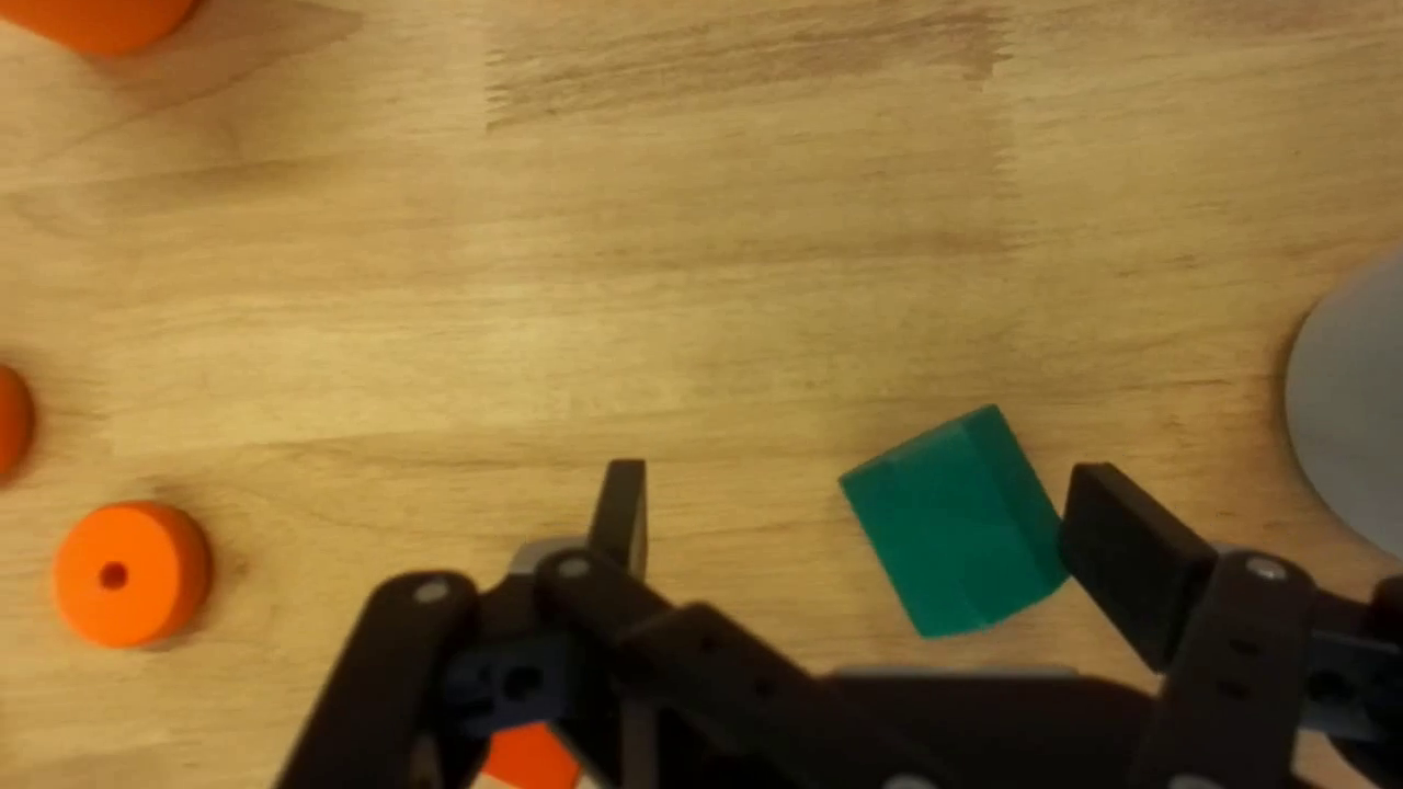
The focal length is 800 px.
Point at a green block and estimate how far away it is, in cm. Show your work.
Location: (947, 496)
Endpoints: (915, 437), (1009, 615)
Apparent size = sqrt((1009 - 915)^2 + (615 - 437)^2) = 201 px
True size: about 4.0 cm
Depth = focal length * true size / apparent size = 800 * 4.0 / 201 = 15.9 cm
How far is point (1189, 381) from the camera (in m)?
0.193
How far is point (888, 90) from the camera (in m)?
0.205
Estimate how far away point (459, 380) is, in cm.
21.0
